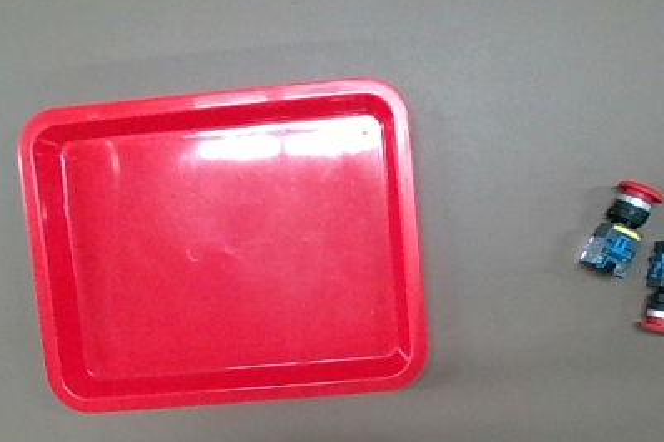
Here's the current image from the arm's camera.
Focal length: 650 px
[request] Am I right that the red tray is wider than 150mm?
[reply] yep
